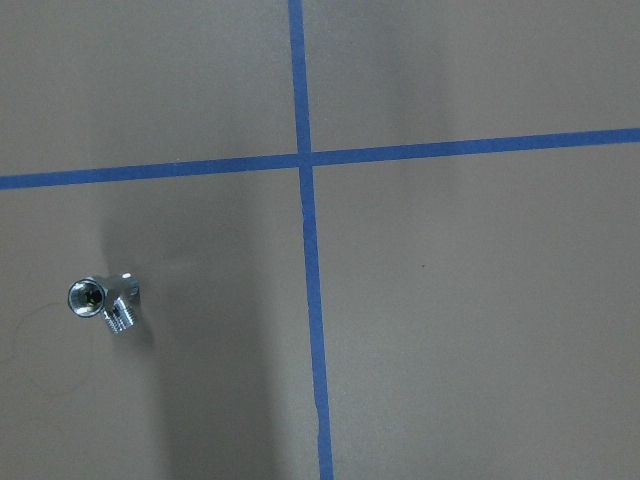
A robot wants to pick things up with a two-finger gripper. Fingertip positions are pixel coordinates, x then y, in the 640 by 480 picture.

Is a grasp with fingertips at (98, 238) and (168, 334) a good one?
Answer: No

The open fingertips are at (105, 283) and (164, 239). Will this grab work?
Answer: No

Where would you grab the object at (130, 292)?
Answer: [[64, 292], [158, 307]]

